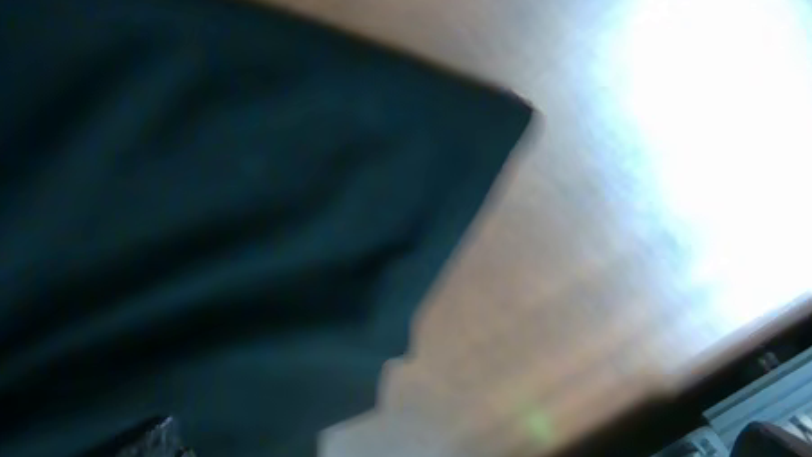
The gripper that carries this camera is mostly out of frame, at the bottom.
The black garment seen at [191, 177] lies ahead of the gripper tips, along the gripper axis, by 14.3 cm.
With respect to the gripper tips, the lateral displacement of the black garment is 10.4 cm left.
